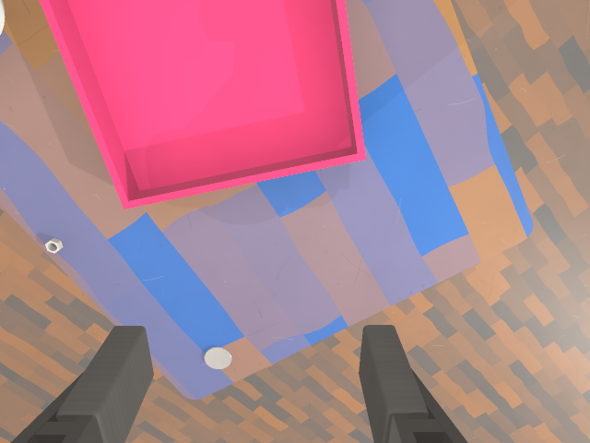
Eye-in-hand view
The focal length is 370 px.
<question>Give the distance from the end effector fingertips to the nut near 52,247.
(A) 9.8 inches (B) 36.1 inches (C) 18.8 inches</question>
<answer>(A) 9.8 inches</answer>
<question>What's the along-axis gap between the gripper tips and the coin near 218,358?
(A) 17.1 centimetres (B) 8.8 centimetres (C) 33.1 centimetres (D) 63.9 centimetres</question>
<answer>(A) 17.1 centimetres</answer>
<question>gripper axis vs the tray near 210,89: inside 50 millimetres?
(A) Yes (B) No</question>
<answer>(B) No</answer>
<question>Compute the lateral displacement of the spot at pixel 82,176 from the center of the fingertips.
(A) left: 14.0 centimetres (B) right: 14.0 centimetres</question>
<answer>(A) left: 14.0 centimetres</answer>
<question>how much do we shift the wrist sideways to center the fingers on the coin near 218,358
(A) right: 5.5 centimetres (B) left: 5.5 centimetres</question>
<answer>(B) left: 5.5 centimetres</answer>
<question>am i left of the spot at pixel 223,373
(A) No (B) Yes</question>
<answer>(A) No</answer>
